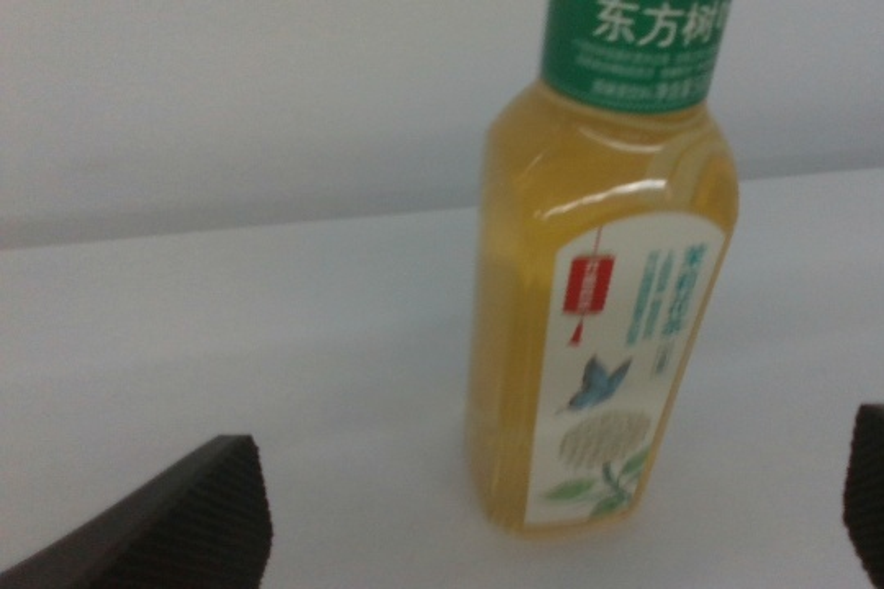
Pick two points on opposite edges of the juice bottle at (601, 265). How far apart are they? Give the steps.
Physical size ≈ 6.2 cm
Edge pixels: (480, 257), (717, 273)
Size in pixels = √((717 - 480)² + (273 - 257)²) = 238 px
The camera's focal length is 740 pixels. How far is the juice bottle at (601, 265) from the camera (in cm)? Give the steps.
Depth = focal length · physical size / size in pixels = 740 · 6.2 / 238 = 19.3 cm
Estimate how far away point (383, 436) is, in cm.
27.9
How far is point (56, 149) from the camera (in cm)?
35.2
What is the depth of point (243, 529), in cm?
11.1
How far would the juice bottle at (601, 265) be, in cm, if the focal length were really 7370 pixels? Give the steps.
Depth = focal length · physical size / size in pixels = 7370 · 6.2 / 238 = 192.0 cm
